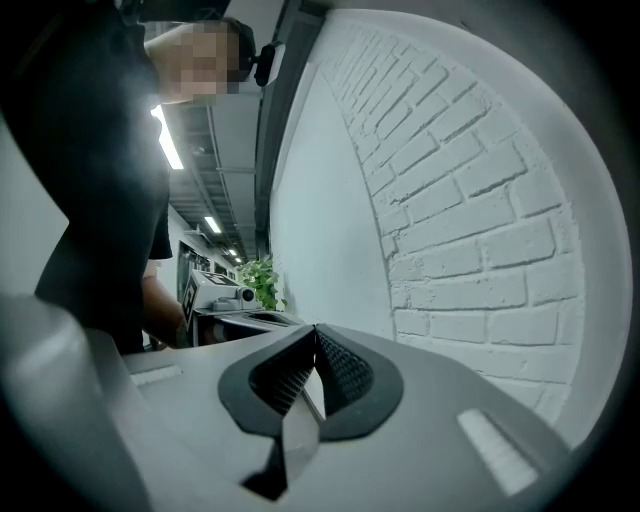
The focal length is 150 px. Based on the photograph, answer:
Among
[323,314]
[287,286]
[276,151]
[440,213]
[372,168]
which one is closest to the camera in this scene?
[440,213]

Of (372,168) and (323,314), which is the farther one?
(323,314)

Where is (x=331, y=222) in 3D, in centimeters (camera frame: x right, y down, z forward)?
(4.6, -13.2, 63.2)

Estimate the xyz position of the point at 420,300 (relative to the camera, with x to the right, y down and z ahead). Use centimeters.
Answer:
(21.6, 10.2, 28.6)

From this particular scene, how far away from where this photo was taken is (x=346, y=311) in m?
0.550

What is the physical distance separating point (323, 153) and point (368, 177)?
40.2 centimetres

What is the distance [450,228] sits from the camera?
0.225m

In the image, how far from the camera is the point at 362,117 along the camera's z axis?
15.41 inches

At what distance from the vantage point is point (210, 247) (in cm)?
484.4

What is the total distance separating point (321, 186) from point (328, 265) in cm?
38.8

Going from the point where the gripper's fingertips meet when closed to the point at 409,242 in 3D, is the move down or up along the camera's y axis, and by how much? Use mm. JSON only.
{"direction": "up", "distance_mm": 78}

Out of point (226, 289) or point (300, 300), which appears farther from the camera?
point (300, 300)

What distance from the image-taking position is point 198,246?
4.298 meters

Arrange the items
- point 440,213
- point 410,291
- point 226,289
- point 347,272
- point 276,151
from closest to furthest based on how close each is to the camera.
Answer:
point 226,289 < point 440,213 < point 410,291 < point 347,272 < point 276,151

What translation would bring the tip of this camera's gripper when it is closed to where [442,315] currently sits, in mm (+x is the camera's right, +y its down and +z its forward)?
(246, 69, 131)

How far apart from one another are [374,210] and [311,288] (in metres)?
0.622

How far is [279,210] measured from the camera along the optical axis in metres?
1.922

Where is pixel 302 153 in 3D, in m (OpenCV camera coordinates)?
(-0.133, -0.731, 0.984)

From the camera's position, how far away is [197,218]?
3491 millimetres

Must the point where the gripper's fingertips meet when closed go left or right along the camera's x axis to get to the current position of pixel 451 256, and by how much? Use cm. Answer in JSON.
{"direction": "right", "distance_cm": 24.6}

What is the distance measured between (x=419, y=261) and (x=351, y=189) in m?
0.328

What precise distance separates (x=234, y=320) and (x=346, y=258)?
1.458ft

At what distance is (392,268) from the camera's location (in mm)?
356

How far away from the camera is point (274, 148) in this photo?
1.866 metres

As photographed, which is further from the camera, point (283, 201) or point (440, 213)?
point (283, 201)

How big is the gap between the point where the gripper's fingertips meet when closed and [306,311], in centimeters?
95.3

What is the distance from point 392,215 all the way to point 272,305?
1576 mm
